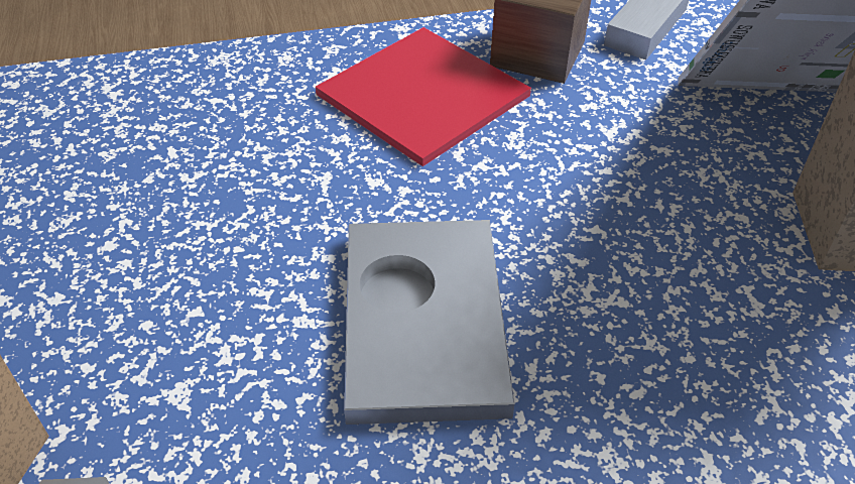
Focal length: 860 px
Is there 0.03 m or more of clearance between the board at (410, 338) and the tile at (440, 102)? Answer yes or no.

Yes.

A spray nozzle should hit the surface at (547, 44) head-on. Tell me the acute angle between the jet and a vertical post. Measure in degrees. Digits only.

90

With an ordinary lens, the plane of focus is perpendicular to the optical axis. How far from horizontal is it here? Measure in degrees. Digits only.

43

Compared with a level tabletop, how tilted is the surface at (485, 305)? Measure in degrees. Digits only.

0

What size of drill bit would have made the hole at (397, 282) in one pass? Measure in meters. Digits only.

0.03

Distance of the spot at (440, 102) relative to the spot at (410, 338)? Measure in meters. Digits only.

0.17

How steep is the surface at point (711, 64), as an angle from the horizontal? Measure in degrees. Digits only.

54

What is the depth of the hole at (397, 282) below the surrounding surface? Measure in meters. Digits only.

0.01

